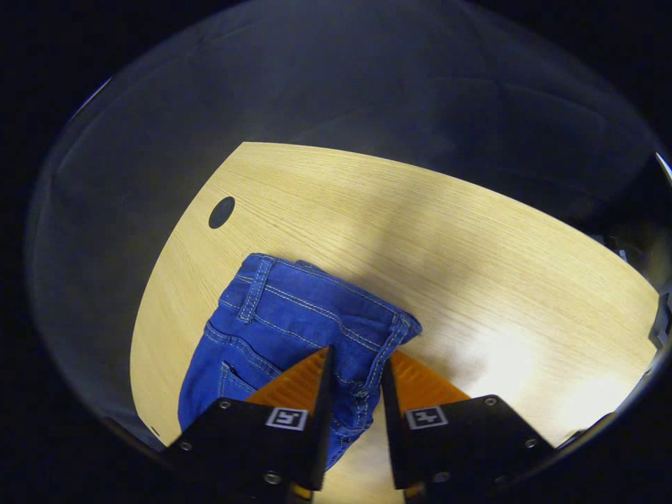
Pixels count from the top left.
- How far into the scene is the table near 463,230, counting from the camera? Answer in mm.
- 156 mm.
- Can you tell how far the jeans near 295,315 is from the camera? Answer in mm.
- 158 mm.
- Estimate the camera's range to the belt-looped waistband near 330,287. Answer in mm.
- 161 mm.
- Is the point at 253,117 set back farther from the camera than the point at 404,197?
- Yes.
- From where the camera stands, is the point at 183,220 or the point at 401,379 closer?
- The point at 401,379.
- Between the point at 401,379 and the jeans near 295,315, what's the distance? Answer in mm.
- 93 mm.
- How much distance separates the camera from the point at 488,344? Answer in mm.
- 114 mm.
